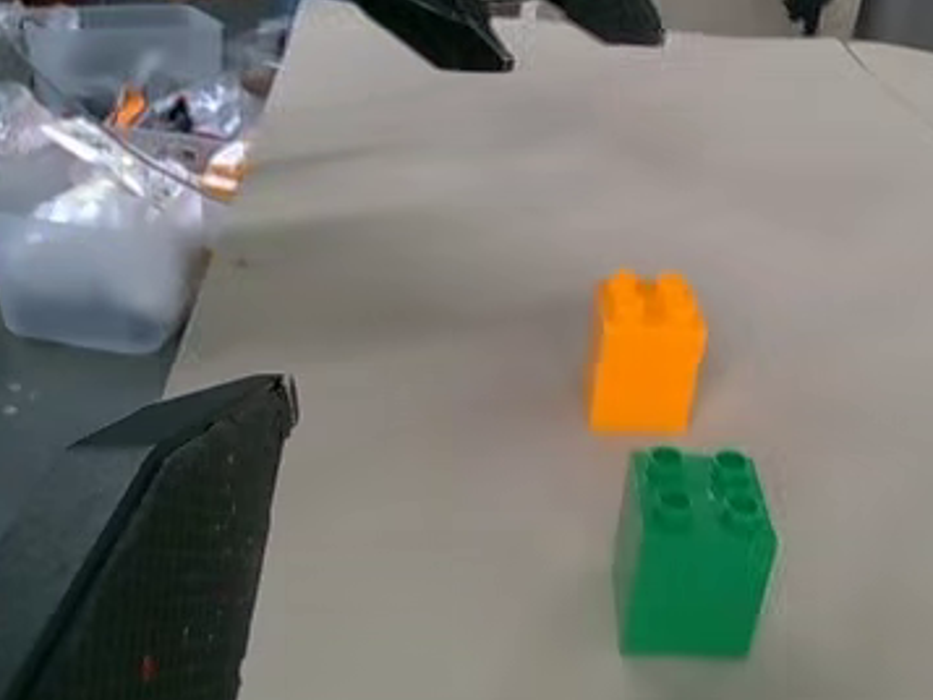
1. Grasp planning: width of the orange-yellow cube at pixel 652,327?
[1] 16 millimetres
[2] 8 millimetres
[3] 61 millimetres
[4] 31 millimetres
4
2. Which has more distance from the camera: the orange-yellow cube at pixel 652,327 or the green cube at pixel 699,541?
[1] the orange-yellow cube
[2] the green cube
1
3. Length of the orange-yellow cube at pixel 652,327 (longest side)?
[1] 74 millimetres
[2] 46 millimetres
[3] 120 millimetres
2
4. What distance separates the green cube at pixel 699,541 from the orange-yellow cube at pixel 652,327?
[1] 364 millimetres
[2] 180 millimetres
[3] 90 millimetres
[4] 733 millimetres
3
